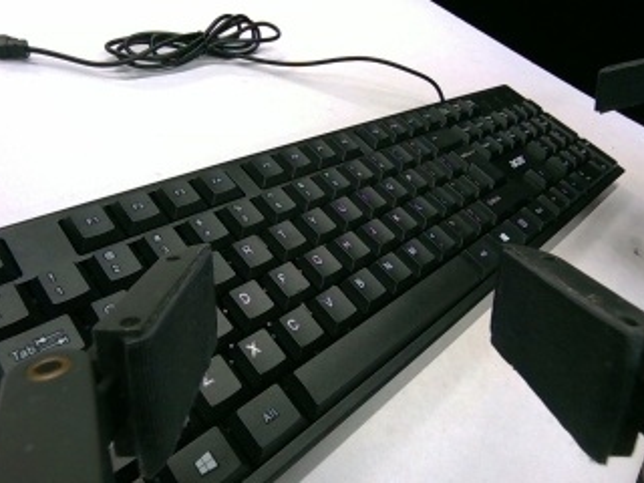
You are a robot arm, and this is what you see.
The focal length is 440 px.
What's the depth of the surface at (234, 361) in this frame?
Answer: approx. 15.3 centimeters
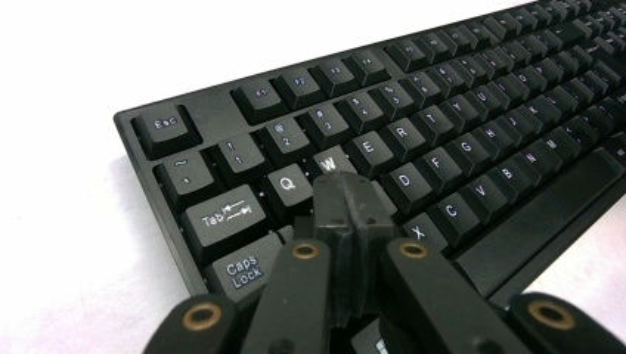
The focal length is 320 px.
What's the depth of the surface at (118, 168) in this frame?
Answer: approx. 12.4 centimeters
